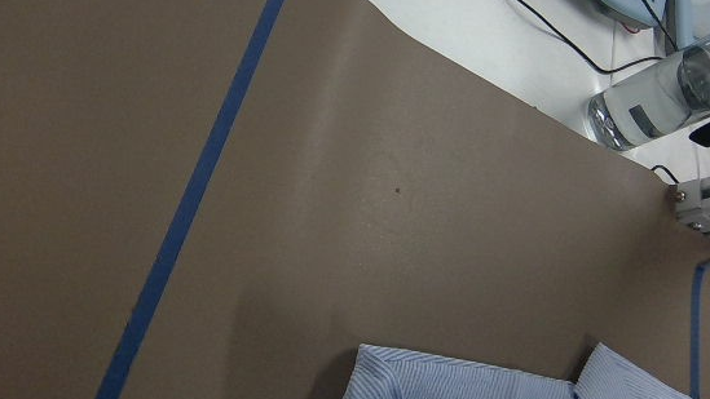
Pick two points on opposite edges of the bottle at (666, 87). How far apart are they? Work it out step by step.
Actual span ≈ 6.5 cm
Edges: (654, 63), (685, 124)
Span in pixels = sqrt((685 - 654)^2 + (124 - 63)^2) = 68 px
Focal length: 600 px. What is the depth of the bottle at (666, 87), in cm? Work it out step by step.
Distance from the camera = focal length * actual span / span in pixels = 600 * 6.5 / 68 = 57.4 cm
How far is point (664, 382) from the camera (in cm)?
43.1
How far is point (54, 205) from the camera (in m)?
0.294
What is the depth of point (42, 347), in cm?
27.3
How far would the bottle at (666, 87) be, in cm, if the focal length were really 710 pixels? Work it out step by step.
Distance from the camera = focal length * actual span / span in pixels = 710 * 6.5 / 68 = 67.9 cm
